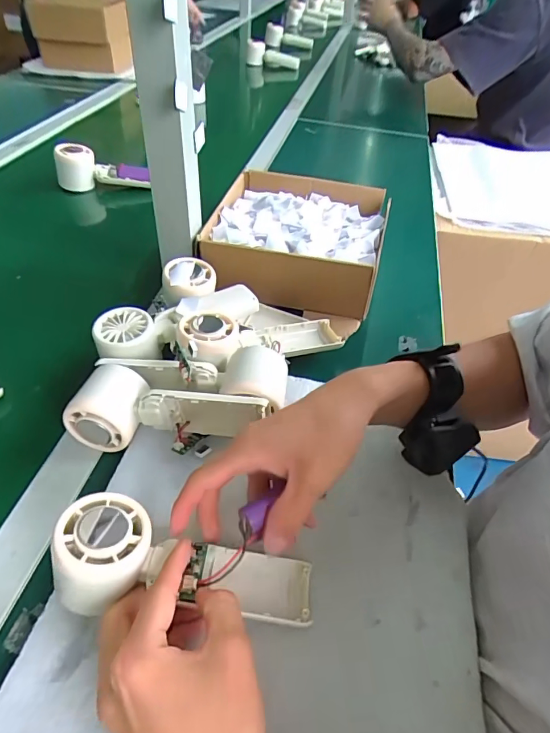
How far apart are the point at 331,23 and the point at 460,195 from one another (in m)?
1.464

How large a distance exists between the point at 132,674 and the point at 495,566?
237mm

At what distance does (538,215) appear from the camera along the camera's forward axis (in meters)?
1.211

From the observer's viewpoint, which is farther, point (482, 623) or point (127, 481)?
point (127, 481)

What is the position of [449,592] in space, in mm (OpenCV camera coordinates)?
(117, 152, 302)

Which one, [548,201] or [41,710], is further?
[548,201]

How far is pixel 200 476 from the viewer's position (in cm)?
29.3

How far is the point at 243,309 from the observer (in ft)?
1.587

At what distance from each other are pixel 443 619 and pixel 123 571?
0.672ft

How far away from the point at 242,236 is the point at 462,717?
1.516 ft

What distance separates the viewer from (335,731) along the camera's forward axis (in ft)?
0.830

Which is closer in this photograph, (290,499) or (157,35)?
(290,499)

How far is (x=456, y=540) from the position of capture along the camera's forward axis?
330 mm

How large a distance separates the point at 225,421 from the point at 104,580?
0.157 metres

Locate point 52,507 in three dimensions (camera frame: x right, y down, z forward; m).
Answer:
(-0.173, 0.110, 0.350)

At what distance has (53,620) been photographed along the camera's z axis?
285mm

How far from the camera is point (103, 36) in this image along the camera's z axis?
3.740ft

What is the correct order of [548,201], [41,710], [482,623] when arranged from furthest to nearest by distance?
1. [548,201]
2. [482,623]
3. [41,710]

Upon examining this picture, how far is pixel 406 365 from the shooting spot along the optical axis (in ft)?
1.098

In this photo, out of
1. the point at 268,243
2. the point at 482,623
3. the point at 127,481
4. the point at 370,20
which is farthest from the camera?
the point at 370,20

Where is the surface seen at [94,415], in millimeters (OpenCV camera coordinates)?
(-141, 39, 353)

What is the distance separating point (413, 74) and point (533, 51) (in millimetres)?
275

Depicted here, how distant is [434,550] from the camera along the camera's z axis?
12.82 inches
